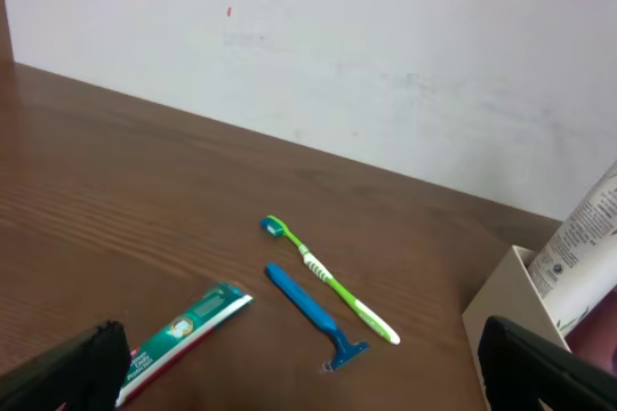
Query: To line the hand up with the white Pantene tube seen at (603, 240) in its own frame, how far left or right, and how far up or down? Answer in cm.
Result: right: 21.1 cm, down: 5.9 cm
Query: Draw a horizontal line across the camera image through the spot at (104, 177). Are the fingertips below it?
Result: yes
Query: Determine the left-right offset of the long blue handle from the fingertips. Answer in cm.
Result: left: 1.0 cm
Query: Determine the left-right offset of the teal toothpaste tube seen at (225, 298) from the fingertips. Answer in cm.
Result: left: 5.6 cm
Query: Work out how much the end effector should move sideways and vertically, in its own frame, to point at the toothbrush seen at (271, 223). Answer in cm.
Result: left: 2.6 cm, down: 12.0 cm
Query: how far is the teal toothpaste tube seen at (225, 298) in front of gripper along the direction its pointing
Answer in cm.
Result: ~16.4 cm
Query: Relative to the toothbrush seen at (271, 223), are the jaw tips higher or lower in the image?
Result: lower
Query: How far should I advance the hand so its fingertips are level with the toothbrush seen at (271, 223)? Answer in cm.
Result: ~28.1 cm
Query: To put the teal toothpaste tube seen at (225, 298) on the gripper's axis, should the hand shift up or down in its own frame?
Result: down
